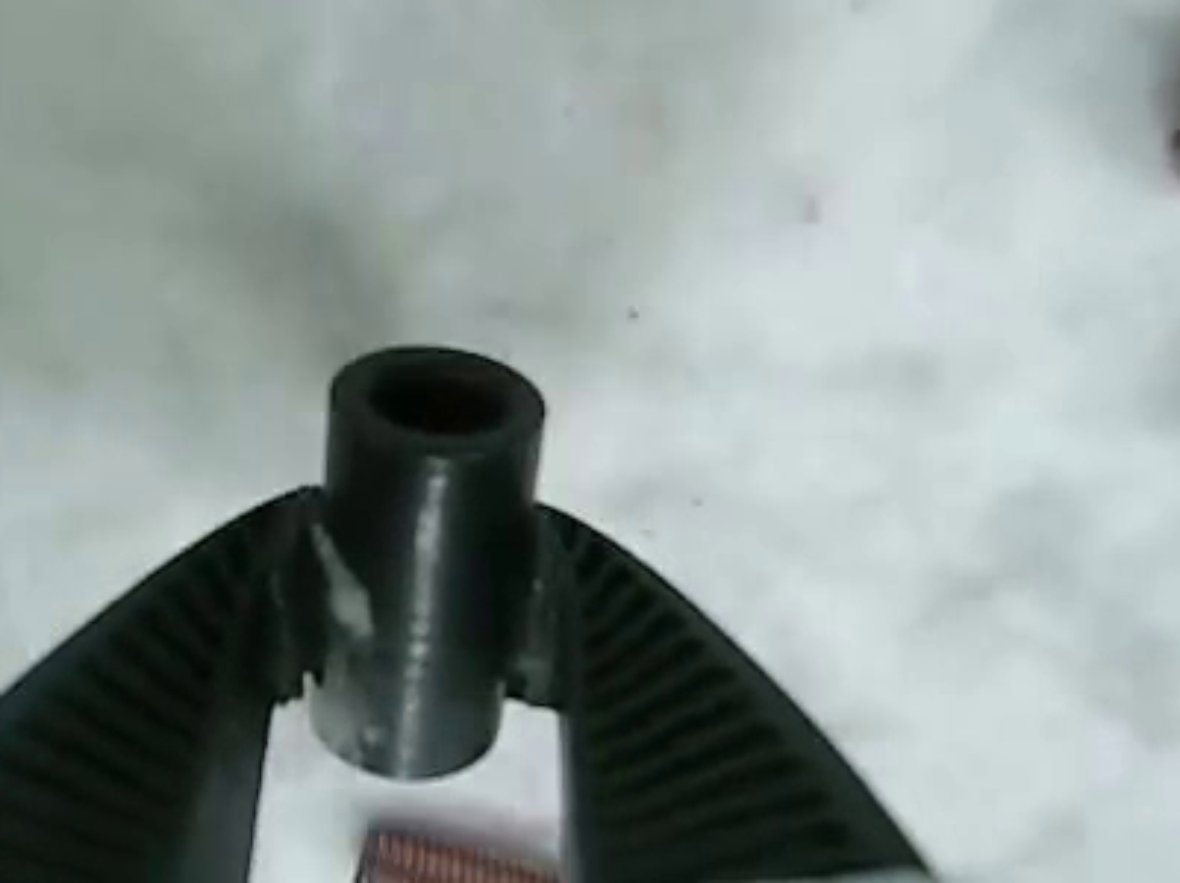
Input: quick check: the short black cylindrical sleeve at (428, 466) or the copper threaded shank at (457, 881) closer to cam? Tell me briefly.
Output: Closer: the short black cylindrical sleeve
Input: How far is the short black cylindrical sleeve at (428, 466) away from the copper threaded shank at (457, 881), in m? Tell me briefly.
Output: ~0.075 m
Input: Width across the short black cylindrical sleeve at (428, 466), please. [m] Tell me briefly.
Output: Looks like 0.018 m.
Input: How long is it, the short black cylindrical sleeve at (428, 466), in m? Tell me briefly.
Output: 0.036 m or so.
